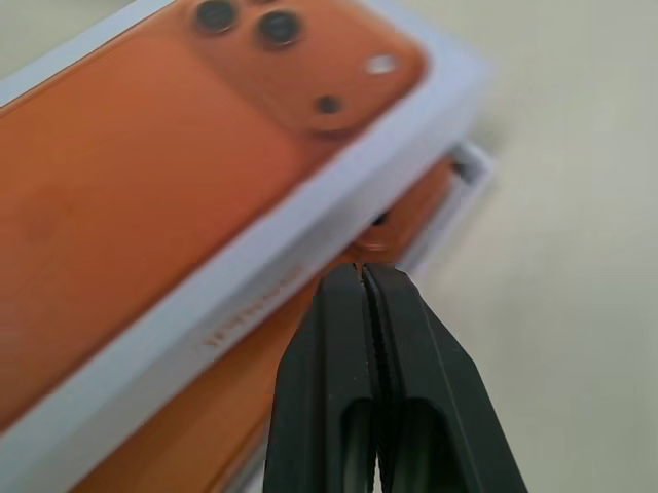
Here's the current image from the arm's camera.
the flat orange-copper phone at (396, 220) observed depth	5 inches
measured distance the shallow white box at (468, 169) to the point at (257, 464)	5 inches
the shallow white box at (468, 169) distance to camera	6 inches
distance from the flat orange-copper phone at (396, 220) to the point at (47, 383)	4 inches
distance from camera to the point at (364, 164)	4 inches
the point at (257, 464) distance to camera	4 inches
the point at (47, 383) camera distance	3 inches
